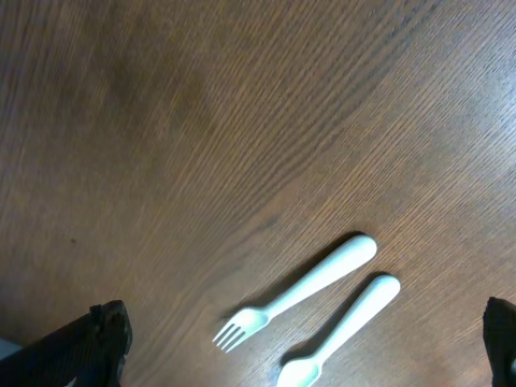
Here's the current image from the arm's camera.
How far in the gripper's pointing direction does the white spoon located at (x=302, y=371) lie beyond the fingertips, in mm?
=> ~142 mm
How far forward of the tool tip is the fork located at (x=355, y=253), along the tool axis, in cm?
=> ~13.5 cm
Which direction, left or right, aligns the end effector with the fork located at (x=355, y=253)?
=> right
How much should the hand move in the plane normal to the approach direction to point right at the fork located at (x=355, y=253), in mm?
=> right by 40 mm, then down by 70 mm
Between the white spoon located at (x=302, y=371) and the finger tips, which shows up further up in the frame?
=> the finger tips
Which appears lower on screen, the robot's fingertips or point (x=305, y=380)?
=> point (x=305, y=380)
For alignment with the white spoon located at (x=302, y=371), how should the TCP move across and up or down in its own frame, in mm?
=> right by 3 mm, then down by 201 mm
